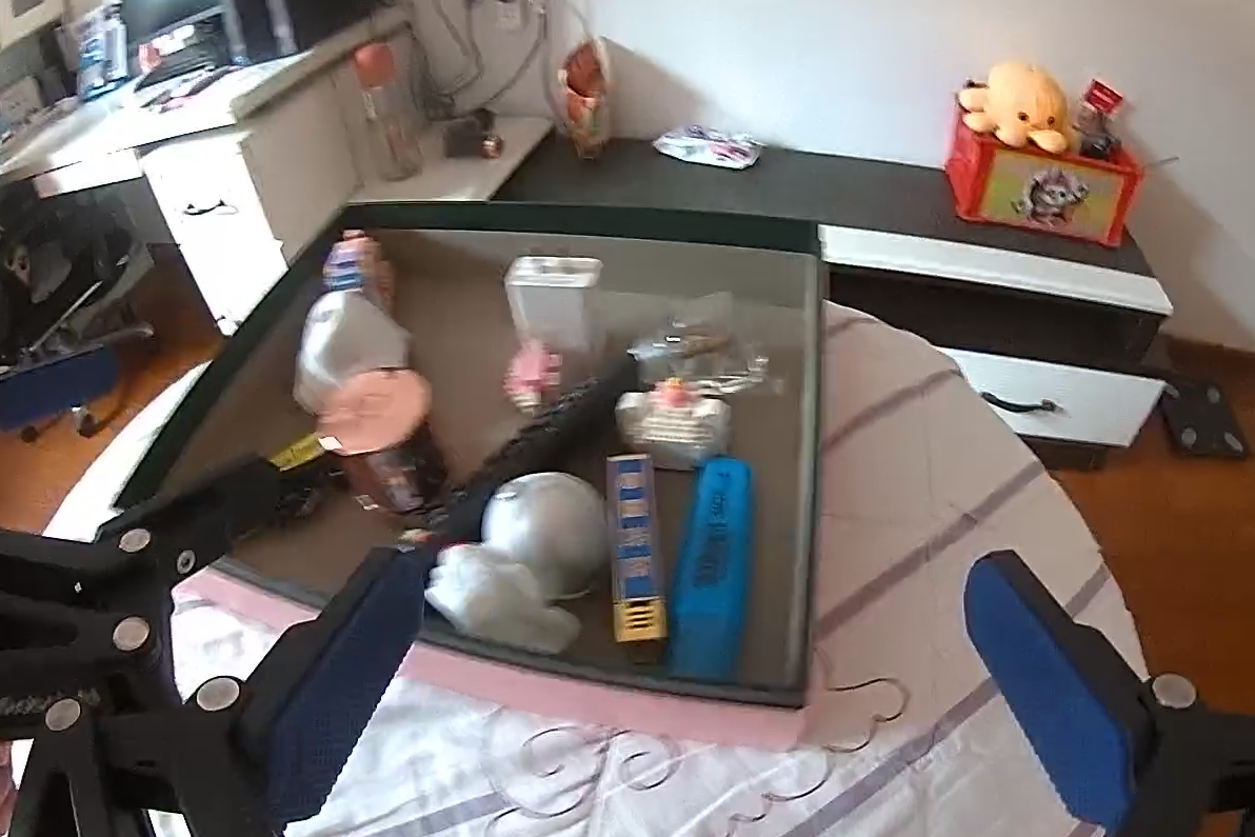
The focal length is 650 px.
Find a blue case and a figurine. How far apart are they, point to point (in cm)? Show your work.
Blue case: pixel (718, 569), depth ≈ 22.3 cm
Figurine: pixel (508, 590), depth ≈ 18.4 cm
Difference in the image plane ≈ 6.5 cm
Depth difference = 22.3 - 18.4 = 3.9 cm
Distance = sqrt(difference in the image plane^2 + depth difference^2) = sqrt(6.5^2 + 3.9^2) = 7.6 cm
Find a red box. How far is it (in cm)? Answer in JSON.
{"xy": [1044, 195], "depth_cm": 96.3}
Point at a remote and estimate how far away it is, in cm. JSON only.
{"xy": [555, 437], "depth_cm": 25.5}
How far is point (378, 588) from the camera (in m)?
0.09
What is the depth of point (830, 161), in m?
1.18
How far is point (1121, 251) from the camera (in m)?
0.98
